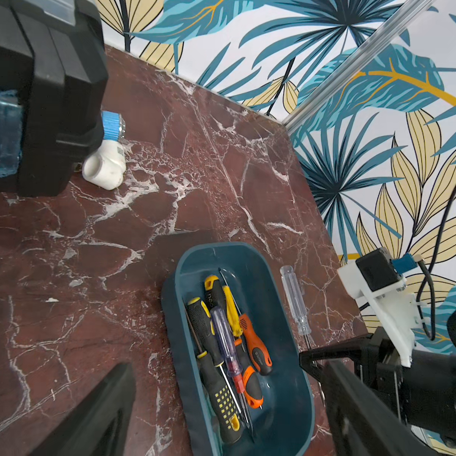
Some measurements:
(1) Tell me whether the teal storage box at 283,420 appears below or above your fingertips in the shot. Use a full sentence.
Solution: In the shot, the teal storage box at 283,420 is below the fingertips.
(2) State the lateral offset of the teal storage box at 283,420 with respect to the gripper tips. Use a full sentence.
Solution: To line the gripper up with the teal storage box at 283,420, it needs to move 7.4 centimetres to the right.
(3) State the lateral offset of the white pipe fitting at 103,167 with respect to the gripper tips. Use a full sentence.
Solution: To line the gripper up with the white pipe fitting at 103,167, it needs to move 14.7 centimetres to the left.
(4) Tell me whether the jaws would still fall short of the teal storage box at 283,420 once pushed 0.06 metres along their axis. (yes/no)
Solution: yes
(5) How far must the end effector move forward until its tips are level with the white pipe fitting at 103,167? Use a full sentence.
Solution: Depth-wise, along the approach, the white pipe fitting at 103,167 lies in front of the fingers by 23.7 centimetres.
